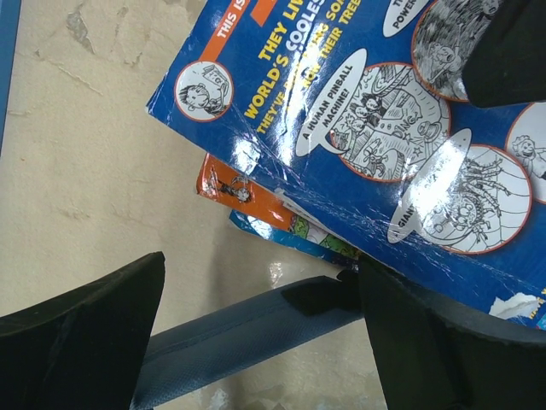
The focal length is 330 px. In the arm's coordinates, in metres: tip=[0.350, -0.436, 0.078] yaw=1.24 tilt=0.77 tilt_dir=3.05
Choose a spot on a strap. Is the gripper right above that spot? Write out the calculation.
Strap: pixel (217, 345)
Spot straight below the gripper: (274, 248)
Gap right in the picture ~ -0.012 m
Gap up in the picture ~ -0.029 m
Picture right, in the arm's axes = (cos(yaw), sin(yaw)) = (cos(1.24), sin(1.24)) = (0.325, 0.946)
Picture up, in the arm's axes = (-sin(yaw), cos(yaw)) = (-0.946, 0.325)
Move = gap right * picture right + gap up * picture up = -0.012 * (0.325, 0.946) + (-0.029) * (-0.946, 0.325) = (0.024, -0.021) m
New position = tip + move = (0.350, -0.436) + (0.024, -0.021) = (0.374, -0.457) m
Length of the move = sqrt(0.024**2 + (-0.021)**2) = 0.032 m
Lined up (within 0.02 m)? 0.032 >= 0.02, so no
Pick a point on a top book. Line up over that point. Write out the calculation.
Top book: pixel (330, 100)
Spot straight below the gripper: (274, 248)
Gap right in the picture ~ 0.030 m
Gap up in the picture ~ 0.066 m
Picture right, in the arm's axes = (cos(yaw), sin(yaw)) = (cos(1.24), sin(1.24)) = (0.325, 0.946)
Picture up, in the arm's axes = (-sin(yaw), cos(yaw)) = (-0.946, 0.325)
Move = gap right * picture right + gap up * picture up = 0.030 * (0.325, 0.946) + 0.066 * (-0.946, 0.325) = (-0.053, 0.050) m
New position = tip + move = (0.350, -0.436) + (-0.053, 0.050) = (0.297, -0.386) m
Length of the move = sqrt((-0.053)**2 + 0.050**2) = 0.073 m
Lined up to begin with (within 0.02 m)? 0.073 >= 0.02, so no
